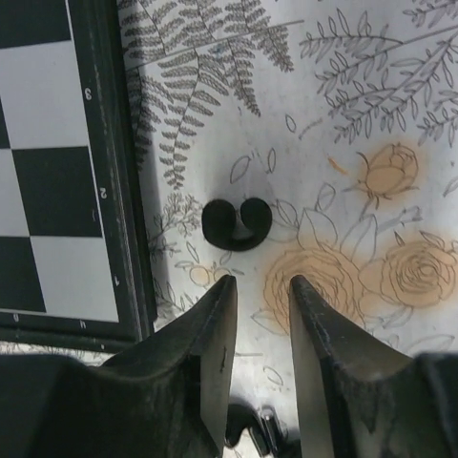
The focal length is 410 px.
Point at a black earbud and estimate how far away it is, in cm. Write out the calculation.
Location: (219, 221)
Opposite edges: (202, 226), (271, 223)
Apparent size = √((271 - 202)² + (226 - 223)²) = 69 px
True size ≈ 2.6 cm
Distance = focal length × true size / apparent size = 410 × 2.6 / 69 = 15.4 cm
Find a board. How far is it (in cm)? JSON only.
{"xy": [0, 236], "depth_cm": 17.2}
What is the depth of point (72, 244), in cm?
16.4
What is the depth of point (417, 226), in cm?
14.8
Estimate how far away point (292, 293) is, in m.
0.129
